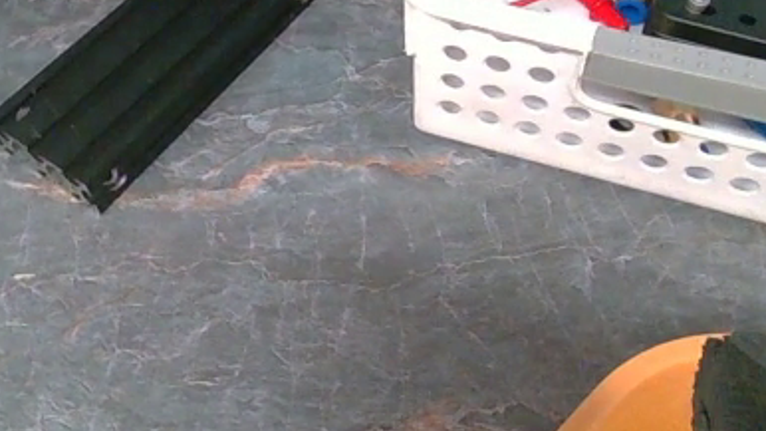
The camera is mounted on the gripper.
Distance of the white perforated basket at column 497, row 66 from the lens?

~25.7 centimeters

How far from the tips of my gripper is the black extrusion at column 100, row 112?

~22.1 centimeters

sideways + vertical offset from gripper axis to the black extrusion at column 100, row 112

left: 8.2 centimeters; down: 6.0 centimeters

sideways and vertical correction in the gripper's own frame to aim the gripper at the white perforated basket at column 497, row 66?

right: 6.1 centimeters; down: 2.8 centimeters

